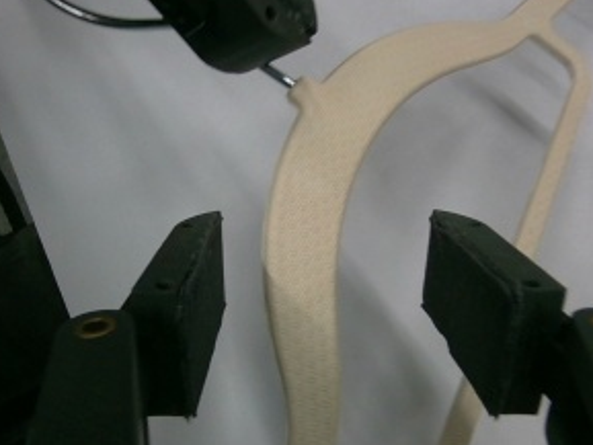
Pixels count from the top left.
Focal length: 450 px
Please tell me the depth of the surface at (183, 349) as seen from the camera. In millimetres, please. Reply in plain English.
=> Seen from the camera, the surface at (183, 349) lies at a depth of 72 millimetres.
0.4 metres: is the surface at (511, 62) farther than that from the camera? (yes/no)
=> No
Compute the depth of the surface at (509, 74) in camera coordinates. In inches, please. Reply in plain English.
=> The camera sees the surface at (509, 74) at a depth of 6.9 inches.
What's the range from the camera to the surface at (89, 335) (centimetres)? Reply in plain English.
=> The distance from the camera to the surface at (89, 335) is 6.8 centimetres.
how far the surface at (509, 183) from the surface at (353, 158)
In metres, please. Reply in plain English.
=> The real-world distance between the surface at (509, 183) and the surface at (353, 158) is approximately 0.078 metres.
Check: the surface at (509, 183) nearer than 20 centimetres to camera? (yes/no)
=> Yes
